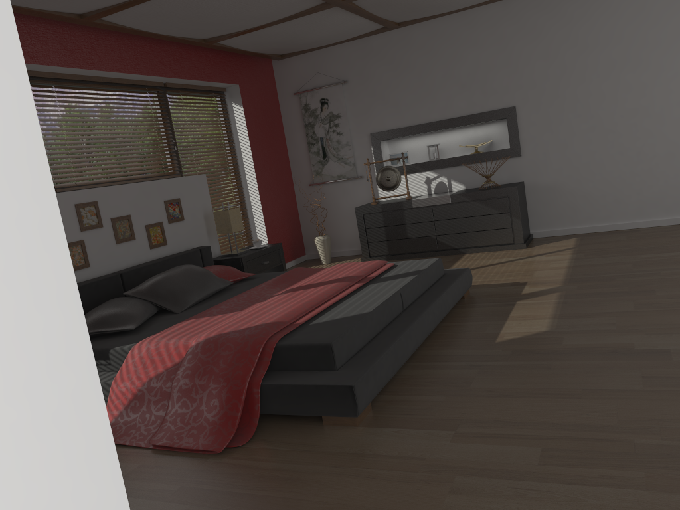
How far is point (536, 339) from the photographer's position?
3091 millimetres

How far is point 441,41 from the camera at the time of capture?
6.15m

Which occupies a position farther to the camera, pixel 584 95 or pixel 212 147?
pixel 212 147

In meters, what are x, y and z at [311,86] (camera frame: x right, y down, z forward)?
(-0.34, -1.96, 6.86)

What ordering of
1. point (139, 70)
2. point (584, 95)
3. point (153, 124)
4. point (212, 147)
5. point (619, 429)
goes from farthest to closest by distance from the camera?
point (212, 147) > point (584, 95) > point (153, 124) > point (139, 70) > point (619, 429)

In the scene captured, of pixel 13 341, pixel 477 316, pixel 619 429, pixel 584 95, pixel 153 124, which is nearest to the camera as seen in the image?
pixel 13 341

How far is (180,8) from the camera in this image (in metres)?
4.18

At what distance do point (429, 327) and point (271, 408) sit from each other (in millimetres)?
1120

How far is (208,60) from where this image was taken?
5887 millimetres

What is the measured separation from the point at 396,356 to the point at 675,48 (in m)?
4.40

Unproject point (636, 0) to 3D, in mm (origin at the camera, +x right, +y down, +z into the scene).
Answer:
(2701, -2320, 5364)

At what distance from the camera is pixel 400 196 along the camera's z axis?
21.9ft

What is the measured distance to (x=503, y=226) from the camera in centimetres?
572

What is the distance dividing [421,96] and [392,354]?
4240mm

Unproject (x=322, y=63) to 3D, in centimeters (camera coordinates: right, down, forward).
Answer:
(-20, -219, 674)

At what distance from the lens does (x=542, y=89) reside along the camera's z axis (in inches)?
230

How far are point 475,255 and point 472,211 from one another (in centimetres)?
45

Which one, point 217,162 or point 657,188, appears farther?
point 217,162

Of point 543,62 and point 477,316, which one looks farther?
point 543,62

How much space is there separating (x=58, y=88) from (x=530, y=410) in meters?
4.05

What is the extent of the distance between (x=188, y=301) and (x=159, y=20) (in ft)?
7.04

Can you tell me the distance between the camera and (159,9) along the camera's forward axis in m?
4.16

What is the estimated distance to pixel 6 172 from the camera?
19cm
